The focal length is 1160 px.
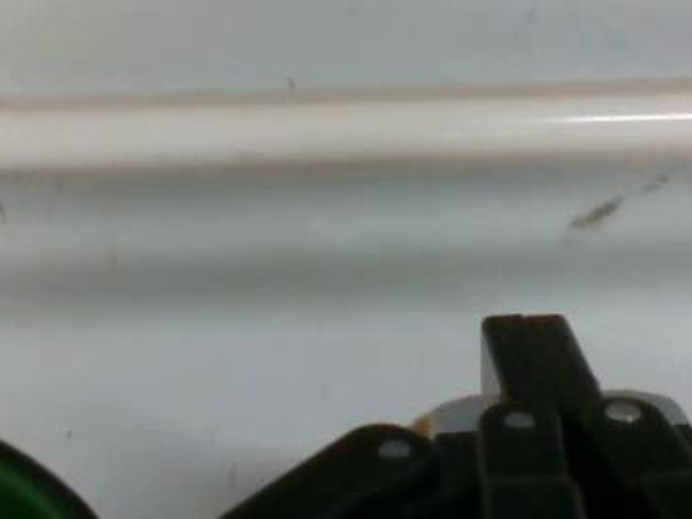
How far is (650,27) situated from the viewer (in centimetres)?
42.5

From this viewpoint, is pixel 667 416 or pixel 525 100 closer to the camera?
pixel 667 416

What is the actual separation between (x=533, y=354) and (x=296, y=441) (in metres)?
0.179

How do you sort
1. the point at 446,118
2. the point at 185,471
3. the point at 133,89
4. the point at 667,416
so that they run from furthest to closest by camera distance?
the point at 133,89 → the point at 185,471 → the point at 446,118 → the point at 667,416

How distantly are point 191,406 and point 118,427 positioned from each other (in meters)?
0.022

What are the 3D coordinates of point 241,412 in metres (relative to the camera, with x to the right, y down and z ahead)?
(-0.031, 0.045, 0.343)

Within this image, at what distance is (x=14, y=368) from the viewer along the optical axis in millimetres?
348

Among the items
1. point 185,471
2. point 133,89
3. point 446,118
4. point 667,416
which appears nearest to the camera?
point 667,416

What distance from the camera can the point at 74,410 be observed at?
342 mm

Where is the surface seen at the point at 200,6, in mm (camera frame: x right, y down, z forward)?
(-53, -93, 427)

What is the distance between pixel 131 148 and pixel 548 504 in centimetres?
14.2

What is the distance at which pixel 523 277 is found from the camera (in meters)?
0.366

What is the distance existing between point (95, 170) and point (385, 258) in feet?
0.477

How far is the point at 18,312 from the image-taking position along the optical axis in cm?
35.7

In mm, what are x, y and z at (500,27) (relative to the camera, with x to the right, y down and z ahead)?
(57, -85, 424)

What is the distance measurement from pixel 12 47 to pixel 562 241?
20.6 cm

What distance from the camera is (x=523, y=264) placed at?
36.9cm

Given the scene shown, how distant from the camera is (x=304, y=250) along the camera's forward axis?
0.370 metres

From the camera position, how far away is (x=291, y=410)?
344 millimetres

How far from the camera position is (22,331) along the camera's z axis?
355 mm

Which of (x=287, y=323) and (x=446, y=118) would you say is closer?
(x=446, y=118)

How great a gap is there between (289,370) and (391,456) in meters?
0.213
